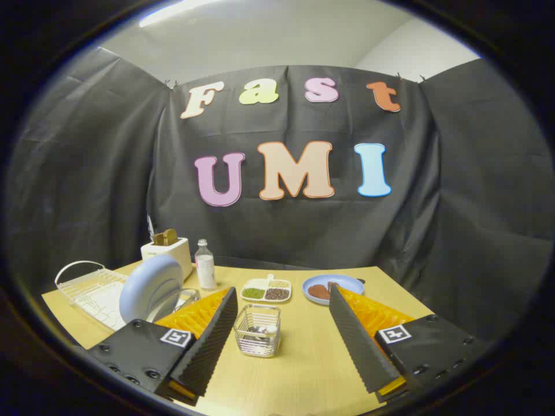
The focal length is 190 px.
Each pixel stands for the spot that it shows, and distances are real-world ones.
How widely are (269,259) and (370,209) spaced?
0.590 meters

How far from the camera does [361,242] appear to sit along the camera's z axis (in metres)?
0.835

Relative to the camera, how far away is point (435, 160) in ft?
2.342

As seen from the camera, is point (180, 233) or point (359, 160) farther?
point (180, 233)

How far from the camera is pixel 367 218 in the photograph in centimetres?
83.7

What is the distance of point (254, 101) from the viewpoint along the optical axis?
35.66 inches

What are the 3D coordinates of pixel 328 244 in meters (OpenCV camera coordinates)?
(0.247, 0.202, 0.888)

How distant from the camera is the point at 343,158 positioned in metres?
0.852

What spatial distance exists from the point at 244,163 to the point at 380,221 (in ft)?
2.450

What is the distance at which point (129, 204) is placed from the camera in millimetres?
870

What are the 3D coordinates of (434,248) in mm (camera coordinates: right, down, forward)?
(825, 237, 721)

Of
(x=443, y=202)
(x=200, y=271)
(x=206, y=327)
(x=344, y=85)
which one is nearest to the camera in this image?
(x=206, y=327)

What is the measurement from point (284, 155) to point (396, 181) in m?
0.580

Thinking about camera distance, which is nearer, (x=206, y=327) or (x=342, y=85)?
(x=206, y=327)

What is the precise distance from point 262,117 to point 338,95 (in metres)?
0.441

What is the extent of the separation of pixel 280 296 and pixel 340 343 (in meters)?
0.265

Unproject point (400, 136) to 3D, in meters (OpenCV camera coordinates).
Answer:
(0.640, -0.448, 0.779)

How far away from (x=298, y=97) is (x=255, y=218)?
79.1 cm

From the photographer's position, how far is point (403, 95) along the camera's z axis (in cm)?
73.0

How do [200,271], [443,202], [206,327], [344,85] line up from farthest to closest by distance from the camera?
[344,85] > [443,202] > [200,271] > [206,327]

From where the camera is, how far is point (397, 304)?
1.294 feet

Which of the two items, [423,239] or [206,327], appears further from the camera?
[423,239]

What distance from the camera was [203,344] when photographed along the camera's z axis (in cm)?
6.3
